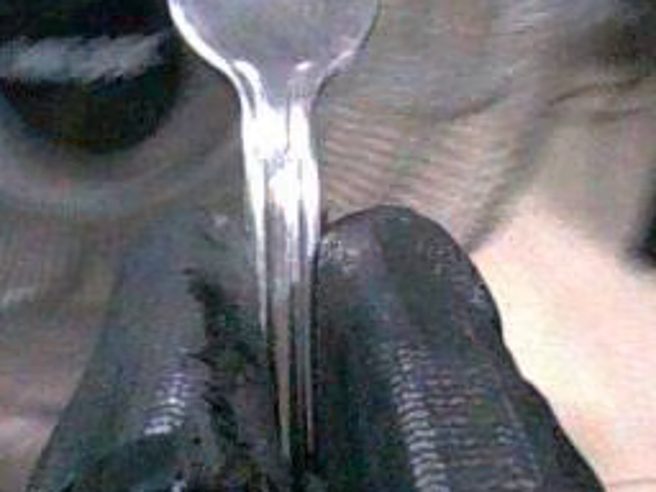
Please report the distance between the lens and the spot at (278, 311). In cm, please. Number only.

8.9

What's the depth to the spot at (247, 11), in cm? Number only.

11.1

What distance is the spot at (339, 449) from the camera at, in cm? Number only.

7.0

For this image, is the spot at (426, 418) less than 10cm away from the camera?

Yes.

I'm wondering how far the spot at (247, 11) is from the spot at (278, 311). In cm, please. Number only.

3.8

